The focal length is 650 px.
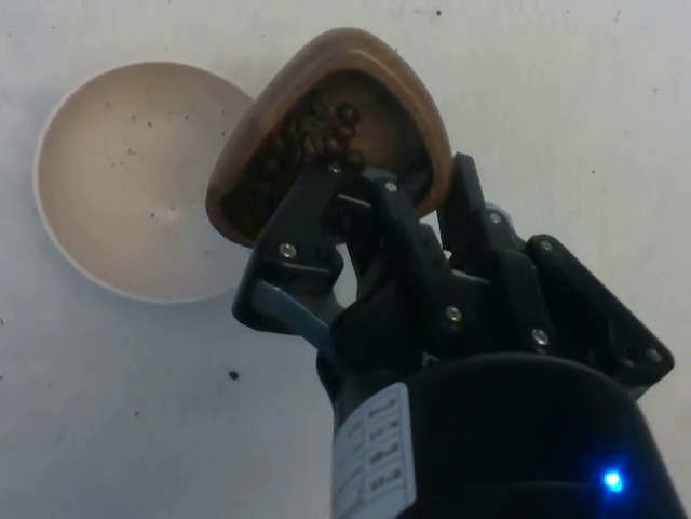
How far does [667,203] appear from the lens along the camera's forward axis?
0.424 meters

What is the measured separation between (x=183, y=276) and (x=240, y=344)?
7.5 centimetres

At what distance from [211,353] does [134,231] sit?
3.70 inches

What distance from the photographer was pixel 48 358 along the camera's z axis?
1.304 ft

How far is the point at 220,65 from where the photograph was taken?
0.349 meters

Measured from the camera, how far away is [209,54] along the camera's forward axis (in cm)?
34.6

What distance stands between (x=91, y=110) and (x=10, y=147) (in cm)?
6.1

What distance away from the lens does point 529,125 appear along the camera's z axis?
1.273ft

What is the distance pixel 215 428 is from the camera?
0.437 metres

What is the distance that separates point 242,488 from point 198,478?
32 millimetres

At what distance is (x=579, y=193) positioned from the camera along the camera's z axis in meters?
0.411

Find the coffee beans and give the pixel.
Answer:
[288,147]

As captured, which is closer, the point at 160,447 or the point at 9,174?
the point at 9,174

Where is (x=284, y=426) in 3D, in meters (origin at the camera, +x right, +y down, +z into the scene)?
(-0.043, 0.105, 0.446)

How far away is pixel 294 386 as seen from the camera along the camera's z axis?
43.4 centimetres

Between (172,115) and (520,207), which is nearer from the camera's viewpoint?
(172,115)

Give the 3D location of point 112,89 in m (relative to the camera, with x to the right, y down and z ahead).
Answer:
(-0.112, -0.087, 0.316)

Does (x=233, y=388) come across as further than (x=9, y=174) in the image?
Yes
